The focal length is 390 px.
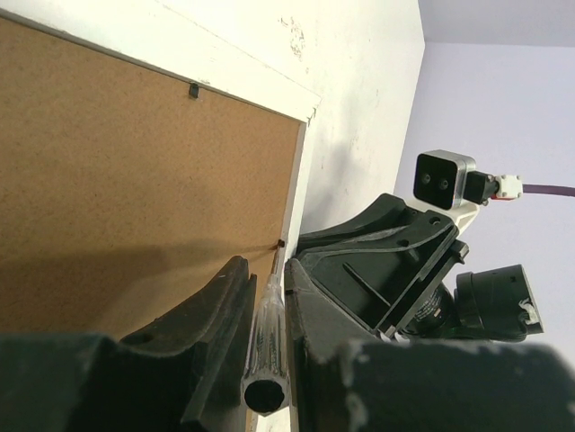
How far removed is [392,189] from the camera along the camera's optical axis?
2.277 ft

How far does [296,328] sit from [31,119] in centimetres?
7.9

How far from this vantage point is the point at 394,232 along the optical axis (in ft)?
0.92

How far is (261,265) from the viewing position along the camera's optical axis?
221mm

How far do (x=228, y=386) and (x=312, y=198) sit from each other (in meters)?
0.25

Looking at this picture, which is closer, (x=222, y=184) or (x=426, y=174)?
(x=222, y=184)

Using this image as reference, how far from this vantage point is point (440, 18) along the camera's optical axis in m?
0.64

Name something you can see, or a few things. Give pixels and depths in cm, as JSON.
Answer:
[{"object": "thin screwdriver", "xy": [268, 337], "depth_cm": 11.4}, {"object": "small dark clip", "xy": [281, 243], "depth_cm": 23.5}]

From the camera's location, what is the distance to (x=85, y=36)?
9.5 cm

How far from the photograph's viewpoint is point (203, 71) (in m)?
0.14

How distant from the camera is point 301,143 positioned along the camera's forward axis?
22.8cm

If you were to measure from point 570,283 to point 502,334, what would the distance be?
0.45 metres

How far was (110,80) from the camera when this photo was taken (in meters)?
0.11

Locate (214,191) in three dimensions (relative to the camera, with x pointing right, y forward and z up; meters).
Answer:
(-0.031, 0.164, 0.010)

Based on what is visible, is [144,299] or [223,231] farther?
[223,231]

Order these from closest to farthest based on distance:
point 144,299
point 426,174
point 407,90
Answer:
point 144,299 < point 426,174 < point 407,90

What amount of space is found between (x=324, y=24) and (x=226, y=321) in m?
0.25

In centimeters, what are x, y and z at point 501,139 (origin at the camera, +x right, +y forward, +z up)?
(37.9, 69.3, 13.4)
